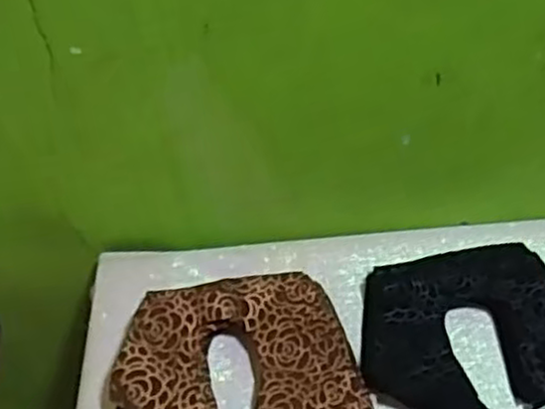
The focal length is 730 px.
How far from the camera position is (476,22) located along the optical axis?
44.1cm

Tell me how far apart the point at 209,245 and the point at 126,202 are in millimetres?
83

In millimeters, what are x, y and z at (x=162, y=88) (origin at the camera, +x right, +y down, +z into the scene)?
(-70, -75, 494)

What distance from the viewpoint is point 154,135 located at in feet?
1.730

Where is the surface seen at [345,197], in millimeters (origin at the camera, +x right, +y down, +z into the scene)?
(59, -6, 584)

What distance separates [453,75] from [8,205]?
33.9 centimetres

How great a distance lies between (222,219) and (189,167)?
0.065m

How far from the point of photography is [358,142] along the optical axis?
533mm

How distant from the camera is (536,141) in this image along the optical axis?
0.531 meters

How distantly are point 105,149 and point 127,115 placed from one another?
0.037 m

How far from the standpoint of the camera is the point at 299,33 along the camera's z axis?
452mm

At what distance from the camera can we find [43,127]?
1.708 ft

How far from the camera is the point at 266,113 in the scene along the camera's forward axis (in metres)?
0.511

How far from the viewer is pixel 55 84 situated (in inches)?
19.37

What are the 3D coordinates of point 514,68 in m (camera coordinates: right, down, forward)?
(0.162, -0.092, 0.473)

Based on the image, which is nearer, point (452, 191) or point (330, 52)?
point (330, 52)

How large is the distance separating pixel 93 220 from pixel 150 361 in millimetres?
130

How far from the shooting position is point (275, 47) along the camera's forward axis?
463mm

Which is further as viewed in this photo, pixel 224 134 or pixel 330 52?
pixel 224 134

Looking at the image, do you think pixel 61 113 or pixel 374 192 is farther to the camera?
pixel 374 192

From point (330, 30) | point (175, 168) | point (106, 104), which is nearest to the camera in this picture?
point (330, 30)

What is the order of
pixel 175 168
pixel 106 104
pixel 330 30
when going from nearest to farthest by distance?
1. pixel 330 30
2. pixel 106 104
3. pixel 175 168

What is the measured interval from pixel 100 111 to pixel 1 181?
10.3cm
